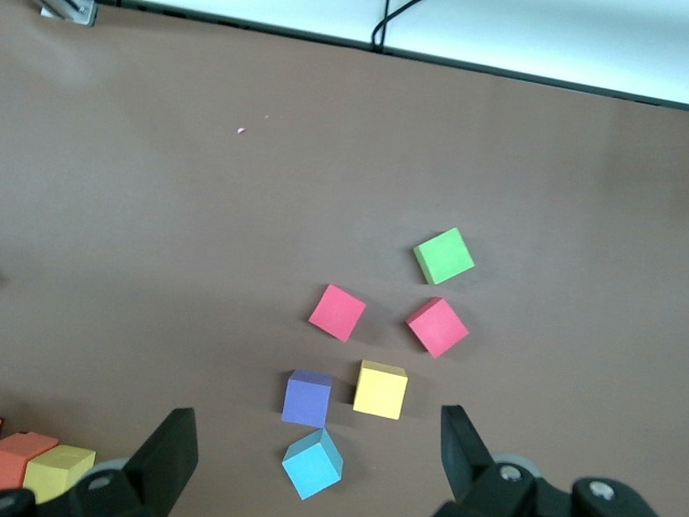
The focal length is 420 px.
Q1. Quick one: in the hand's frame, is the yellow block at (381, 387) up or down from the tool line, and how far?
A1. Down: 15.8 cm

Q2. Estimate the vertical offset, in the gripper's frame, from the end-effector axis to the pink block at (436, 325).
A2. Down: 7.6 cm

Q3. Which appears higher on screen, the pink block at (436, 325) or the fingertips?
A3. The pink block at (436, 325)

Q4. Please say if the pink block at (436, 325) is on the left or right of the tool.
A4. Right

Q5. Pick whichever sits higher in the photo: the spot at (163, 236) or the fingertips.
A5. The spot at (163, 236)

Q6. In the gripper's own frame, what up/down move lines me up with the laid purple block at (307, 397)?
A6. Down: 17.4 cm

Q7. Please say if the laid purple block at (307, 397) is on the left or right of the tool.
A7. Left

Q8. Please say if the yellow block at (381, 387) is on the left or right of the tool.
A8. Right

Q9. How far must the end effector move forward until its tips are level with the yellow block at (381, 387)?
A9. 38.5 cm

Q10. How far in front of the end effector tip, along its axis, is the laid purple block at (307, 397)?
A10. 38.6 cm

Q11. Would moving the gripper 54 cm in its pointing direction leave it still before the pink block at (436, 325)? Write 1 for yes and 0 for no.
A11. 0

